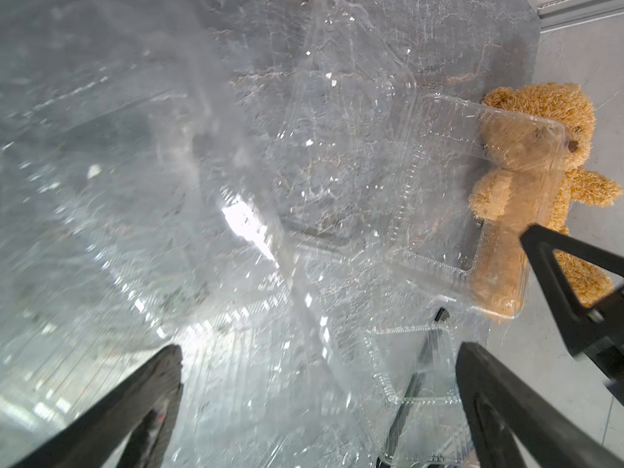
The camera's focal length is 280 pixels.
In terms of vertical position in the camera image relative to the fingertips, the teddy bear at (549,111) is further up.
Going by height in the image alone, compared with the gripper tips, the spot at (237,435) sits lower.
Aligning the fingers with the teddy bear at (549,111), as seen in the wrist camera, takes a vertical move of 1.0 inches up.
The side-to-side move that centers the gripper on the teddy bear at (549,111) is 11.2 inches right.
